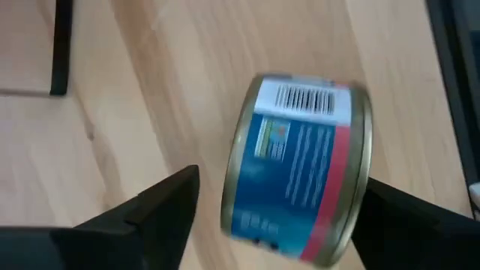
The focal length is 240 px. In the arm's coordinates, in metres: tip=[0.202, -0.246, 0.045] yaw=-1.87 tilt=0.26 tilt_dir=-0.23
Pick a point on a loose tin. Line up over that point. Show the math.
Loose tin: at (295, 169)
Where the gripper would land: (264, 179)
Offset right in the picture ~ 0.006 m
Offset up in the picture ~ 0.013 m
Picture right, in the arm's axes = (cos(yaw), sin(yaw)) = (cos(-1.87), sin(-1.87)) = (-0.295, -0.956)
Picture up, in the arm's axes = (-sin(yaw), cos(yaw)) = (0.956, -0.295)
Move = offset right * picture right + offset up * picture up = 0.006 * (-0.295, -0.956) + 0.013 * (0.956, -0.295) = (0.011, -0.010) m
New position = tip + move = (0.202, -0.246) + (0.011, -0.010) = (0.213, -0.256) m
Distance to move = sqrt(0.011**2 + (-0.010)**2) = 0.015 m
Already lined up (within 0.02 m)? 0.015 < 0.02, so yes
